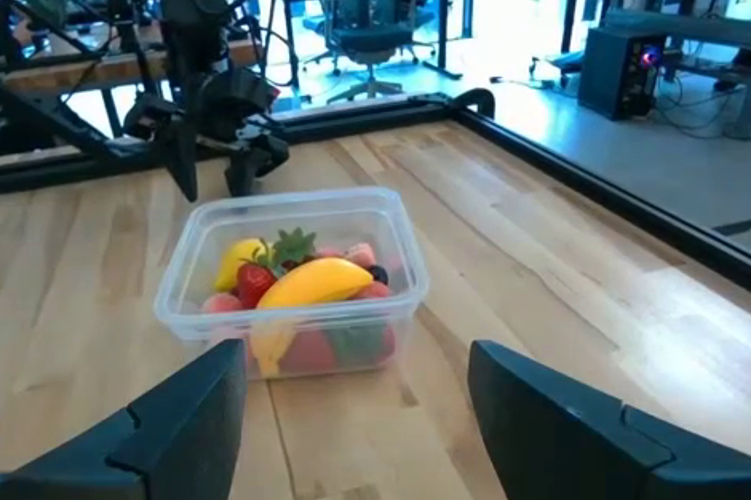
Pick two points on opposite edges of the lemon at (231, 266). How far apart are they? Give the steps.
True size ≈ 4.9 cm
Edge pixels: (214, 285), (257, 240)
Apparent size = √((257 − 214)² + (285 − 240)²) = 62 px
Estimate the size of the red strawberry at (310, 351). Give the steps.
True size ≈ 2.9 cm
Edge pixels: (287, 353), (333, 350)
Apparent size = √((333 − 287)² + (353 − 350)²) = 46 px
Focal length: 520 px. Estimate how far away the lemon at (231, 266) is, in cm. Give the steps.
Distance from the camera = focal length × true size / apparent size = 520 × 4.9 / 62 = 41.1 cm
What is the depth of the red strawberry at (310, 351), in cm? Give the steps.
Distance from the camera = focal length × true size / apparent size = 520 × 2.9 / 46 = 32.8 cm
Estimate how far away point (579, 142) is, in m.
2.716
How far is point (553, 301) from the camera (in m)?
0.391
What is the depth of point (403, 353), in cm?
35.2
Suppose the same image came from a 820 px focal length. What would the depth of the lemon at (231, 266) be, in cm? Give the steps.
Distance from the camera = focal length × true size / apparent size = 820 × 4.9 / 62 = 64.8 cm
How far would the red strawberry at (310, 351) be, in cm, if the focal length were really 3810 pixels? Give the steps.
Distance from the camera = focal length × true size / apparent size = 3810 × 2.9 / 46 = 240.2 cm
